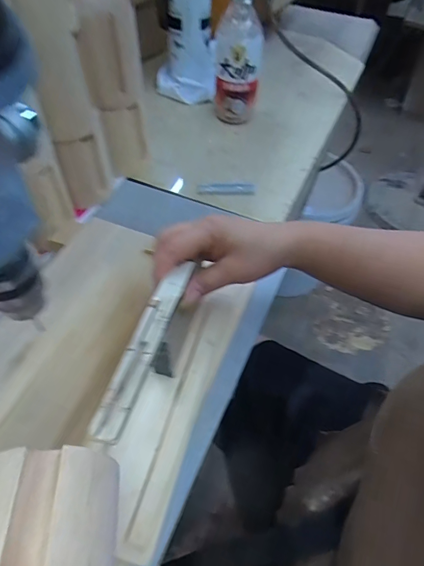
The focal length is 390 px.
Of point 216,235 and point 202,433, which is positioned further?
point 202,433

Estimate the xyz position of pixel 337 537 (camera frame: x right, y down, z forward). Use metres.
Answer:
(0.091, 0.185, 0.273)

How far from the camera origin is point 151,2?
643 mm

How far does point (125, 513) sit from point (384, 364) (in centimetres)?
106.8

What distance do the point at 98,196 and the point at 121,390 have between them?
33.9 centimetres

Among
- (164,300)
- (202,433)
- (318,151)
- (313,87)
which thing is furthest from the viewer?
(313,87)

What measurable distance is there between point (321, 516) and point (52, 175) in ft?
1.360

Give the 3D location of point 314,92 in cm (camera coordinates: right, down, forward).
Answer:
(18.4, -34.0, 70.0)

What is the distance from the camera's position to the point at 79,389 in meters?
0.338

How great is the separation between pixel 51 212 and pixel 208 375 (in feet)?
0.833

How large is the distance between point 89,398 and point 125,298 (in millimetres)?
102

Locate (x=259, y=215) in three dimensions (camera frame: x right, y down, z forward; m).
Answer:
(0.065, -0.091, 0.529)

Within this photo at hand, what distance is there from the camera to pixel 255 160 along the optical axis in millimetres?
590

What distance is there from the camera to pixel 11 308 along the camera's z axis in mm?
225

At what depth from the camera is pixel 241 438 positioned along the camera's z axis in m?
0.443

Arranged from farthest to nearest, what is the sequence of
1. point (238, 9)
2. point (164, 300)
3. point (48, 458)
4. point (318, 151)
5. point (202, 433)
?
1. point (318, 151)
2. point (238, 9)
3. point (202, 433)
4. point (164, 300)
5. point (48, 458)

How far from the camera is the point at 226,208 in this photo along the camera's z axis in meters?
0.527

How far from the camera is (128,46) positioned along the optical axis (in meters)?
0.459

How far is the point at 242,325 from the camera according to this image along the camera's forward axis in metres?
0.414

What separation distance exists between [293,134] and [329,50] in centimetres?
26.6

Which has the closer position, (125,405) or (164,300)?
(125,405)

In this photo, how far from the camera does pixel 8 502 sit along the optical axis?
7.57 inches

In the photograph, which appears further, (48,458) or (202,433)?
(202,433)
